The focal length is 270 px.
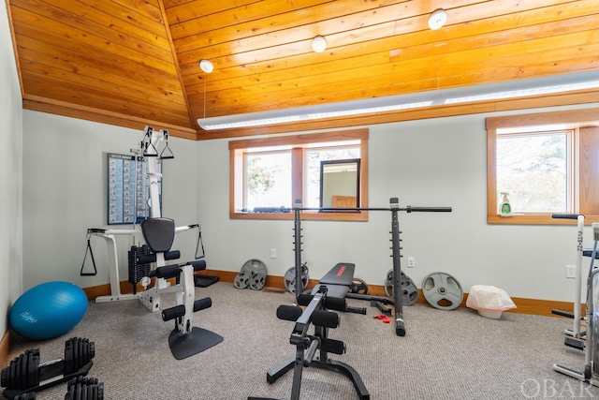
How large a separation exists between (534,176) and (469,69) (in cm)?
142

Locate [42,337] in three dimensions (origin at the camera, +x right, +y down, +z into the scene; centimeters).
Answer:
(-208, 111, 221)

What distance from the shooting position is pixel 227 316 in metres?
2.84

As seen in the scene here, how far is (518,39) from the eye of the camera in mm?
2566

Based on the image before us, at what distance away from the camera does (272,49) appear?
10.0ft

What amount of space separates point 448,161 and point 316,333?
2.53 m

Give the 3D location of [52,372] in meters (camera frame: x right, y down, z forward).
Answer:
(-1.59, 1.11, 1.76)

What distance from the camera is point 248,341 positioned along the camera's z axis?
7.57 feet

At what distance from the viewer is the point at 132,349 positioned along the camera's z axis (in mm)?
2166

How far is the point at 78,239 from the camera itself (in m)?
3.19

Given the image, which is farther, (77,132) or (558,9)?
(77,132)

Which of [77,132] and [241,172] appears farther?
[241,172]

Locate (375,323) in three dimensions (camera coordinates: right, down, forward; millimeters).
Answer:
(744, 1205, 2664)

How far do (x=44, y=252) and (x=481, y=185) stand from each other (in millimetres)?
4888

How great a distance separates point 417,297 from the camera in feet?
10.5

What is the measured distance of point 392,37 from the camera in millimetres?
2738

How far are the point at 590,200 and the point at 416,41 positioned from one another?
7.95 ft

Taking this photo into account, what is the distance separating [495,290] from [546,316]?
0.60 meters

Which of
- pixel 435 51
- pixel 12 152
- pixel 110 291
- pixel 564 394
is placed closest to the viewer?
pixel 564 394

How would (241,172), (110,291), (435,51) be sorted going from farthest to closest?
(241,172)
(110,291)
(435,51)

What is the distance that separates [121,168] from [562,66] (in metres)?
5.02

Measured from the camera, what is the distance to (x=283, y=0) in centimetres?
262
